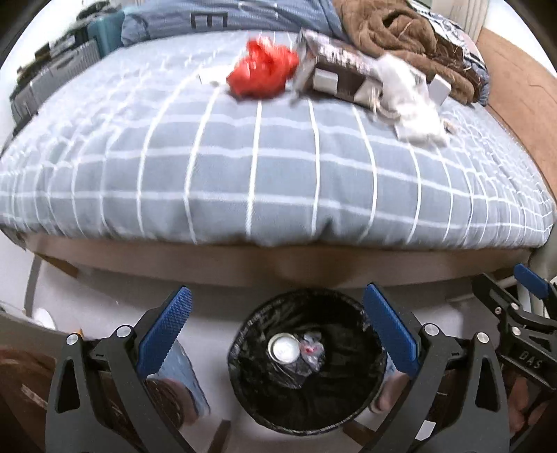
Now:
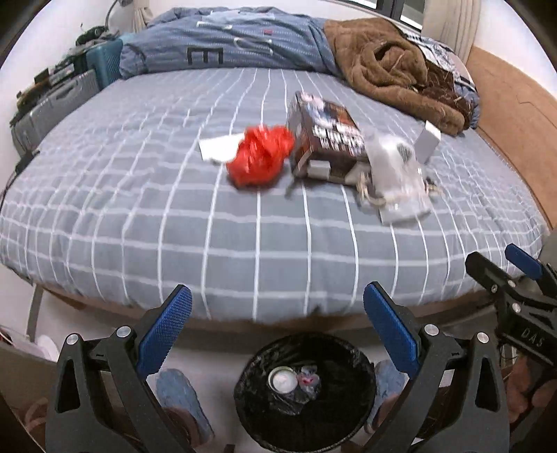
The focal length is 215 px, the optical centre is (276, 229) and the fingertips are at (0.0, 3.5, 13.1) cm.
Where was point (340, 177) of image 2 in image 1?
[349, 95]
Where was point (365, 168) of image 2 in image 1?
[375, 85]
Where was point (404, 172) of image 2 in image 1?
[417, 93]
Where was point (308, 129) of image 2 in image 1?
[314, 49]
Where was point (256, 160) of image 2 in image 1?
[258, 65]
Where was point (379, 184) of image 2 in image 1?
[392, 100]
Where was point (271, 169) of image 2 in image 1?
[274, 75]
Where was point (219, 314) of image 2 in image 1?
[204, 230]
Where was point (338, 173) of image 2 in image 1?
[346, 91]
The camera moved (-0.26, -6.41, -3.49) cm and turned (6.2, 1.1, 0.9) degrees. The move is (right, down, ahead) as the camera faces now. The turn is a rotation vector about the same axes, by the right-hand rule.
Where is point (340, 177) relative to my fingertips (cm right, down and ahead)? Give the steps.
Same point in image 1: (349, 95)
Lens distortion: too large to triangulate
Depth ≈ 23.9 cm
Right of the camera ≈ 7.5 cm
Down from the camera ≈ -6.0 cm
Offset = (right, down, depth) - fingertips = (7.5, -6.0, 23.9) - (0.0, 3.5, 13.1) = (7.5, -9.5, 10.8) cm
Between the fingers? no
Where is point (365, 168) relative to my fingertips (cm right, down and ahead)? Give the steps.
Same point in image 1: (375, 85)
Lens distortion: too large to triangulate
Depth ≈ 22.5 cm
Right of the camera ≈ 10.2 cm
Down from the camera ≈ -7.0 cm
Offset = (right, down, depth) - fingertips = (10.2, -7.0, 22.5) - (0.0, 3.5, 13.1) = (10.2, -10.5, 9.4) cm
Between the fingers? no
